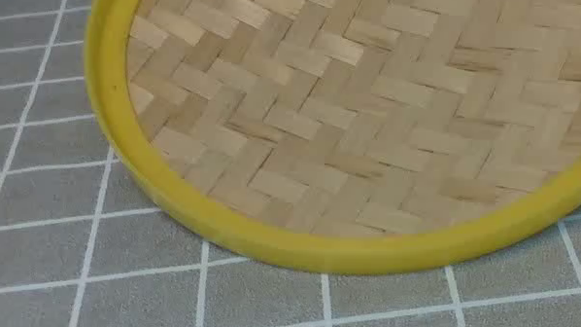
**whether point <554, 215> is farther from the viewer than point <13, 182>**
No

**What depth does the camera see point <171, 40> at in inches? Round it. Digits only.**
15

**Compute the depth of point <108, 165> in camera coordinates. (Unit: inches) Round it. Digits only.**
16

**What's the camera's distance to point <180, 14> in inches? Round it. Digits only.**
16

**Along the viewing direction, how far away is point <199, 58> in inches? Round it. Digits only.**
15

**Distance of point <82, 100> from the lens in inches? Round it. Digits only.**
17

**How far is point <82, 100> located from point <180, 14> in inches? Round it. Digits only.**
3

